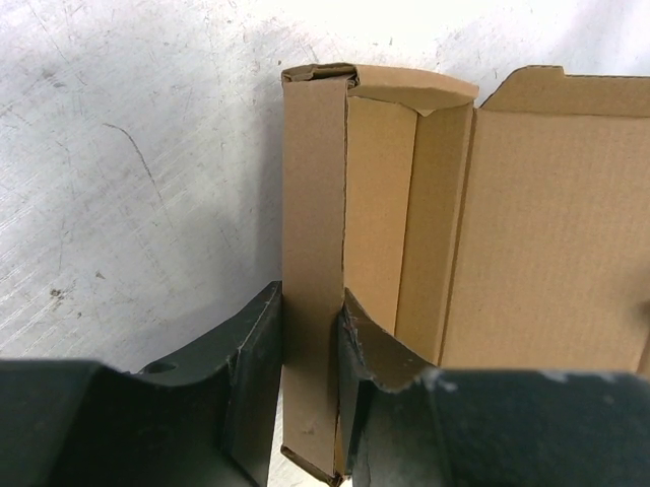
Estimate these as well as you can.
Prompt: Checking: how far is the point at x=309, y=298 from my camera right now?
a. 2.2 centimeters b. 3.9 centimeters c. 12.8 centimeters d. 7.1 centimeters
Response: c.

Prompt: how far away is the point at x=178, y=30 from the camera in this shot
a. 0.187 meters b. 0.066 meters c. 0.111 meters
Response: c.

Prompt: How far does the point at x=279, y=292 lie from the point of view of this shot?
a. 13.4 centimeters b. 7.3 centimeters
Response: a.

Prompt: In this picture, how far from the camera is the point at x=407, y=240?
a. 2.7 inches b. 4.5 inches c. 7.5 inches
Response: c.

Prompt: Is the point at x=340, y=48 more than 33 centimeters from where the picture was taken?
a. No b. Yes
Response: a.

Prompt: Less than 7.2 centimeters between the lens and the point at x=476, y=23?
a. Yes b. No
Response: b.

